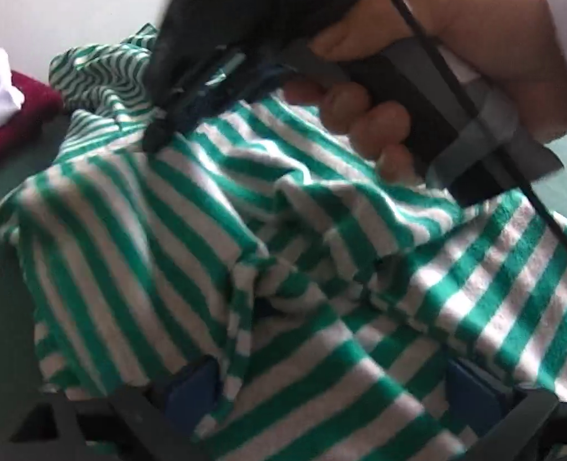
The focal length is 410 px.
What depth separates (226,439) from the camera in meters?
0.133

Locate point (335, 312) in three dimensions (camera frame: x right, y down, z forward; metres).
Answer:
(0.020, 0.032, 0.161)

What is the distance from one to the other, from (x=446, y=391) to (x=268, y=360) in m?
0.067

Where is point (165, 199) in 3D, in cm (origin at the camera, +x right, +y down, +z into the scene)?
(-5.7, -1.5, 19.5)

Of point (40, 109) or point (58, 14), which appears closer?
point (40, 109)

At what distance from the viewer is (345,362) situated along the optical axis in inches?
5.75

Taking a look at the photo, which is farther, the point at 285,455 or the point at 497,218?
the point at 497,218

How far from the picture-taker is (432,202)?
19.4cm

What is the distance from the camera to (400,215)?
0.181m

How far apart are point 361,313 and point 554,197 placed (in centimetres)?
14.4

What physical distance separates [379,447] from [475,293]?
7.8 cm

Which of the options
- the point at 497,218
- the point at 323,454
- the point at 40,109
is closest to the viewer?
the point at 323,454

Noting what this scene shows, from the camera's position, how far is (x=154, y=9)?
1.694 ft

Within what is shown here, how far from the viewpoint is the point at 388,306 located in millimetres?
164

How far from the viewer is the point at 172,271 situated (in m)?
0.176

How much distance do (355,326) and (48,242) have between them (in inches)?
5.94

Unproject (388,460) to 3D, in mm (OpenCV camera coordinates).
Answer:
(34, 78, 120)

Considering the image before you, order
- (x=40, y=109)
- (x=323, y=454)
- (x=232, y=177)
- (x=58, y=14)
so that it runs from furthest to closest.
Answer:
(x=58, y=14)
(x=40, y=109)
(x=232, y=177)
(x=323, y=454)

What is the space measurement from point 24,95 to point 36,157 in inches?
2.98

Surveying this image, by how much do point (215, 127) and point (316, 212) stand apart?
102 mm

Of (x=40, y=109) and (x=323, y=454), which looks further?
(x=40, y=109)

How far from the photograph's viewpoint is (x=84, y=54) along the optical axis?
1.289 ft

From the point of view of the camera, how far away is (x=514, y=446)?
0.060 m
